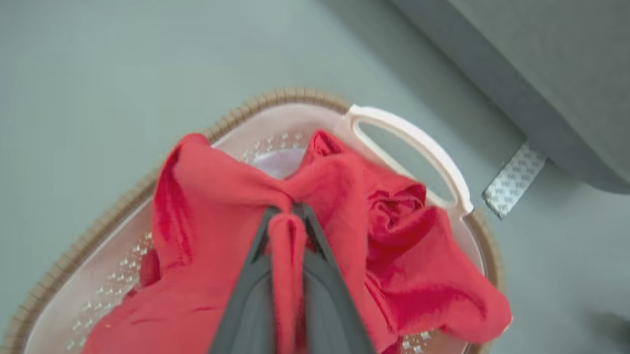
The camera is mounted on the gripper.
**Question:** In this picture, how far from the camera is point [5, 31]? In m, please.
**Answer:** 0.358 metres

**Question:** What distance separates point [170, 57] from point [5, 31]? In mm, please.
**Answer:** 215 millimetres

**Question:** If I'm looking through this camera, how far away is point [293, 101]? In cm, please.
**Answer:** 24.6 centimetres

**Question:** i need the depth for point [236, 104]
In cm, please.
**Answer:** 39.7 centimetres

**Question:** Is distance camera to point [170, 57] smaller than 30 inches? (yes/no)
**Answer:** yes

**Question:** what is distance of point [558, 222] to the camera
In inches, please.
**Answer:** 17.6 inches

